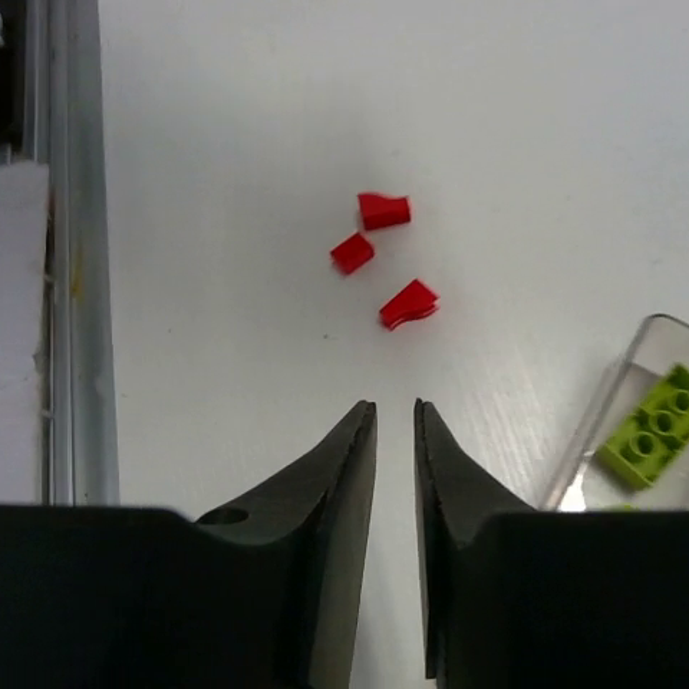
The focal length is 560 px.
Reading the picture downward from its upper edge, which comes last, the yellow-green plastic lego at [655, 434] or the small red lego at [415, 302]?
Answer:
the yellow-green plastic lego
Zoomed in at the bottom of this image and scrolling up, which of the small red lego at [415, 302] or the yellow-green plastic lego at [655, 434] comes into view first?
Answer:
the yellow-green plastic lego
Looking through the camera, which side of the yellow-green plastic lego at [655, 434] does the small red lego at [415, 302] sit on, right or left?
Answer:
left
To push the yellow-green plastic lego at [655, 434] toward the small red lego at [415, 302], which side of the yellow-green plastic lego at [655, 434] does my hand go on, right or left, from the camera's view?
Answer:
right
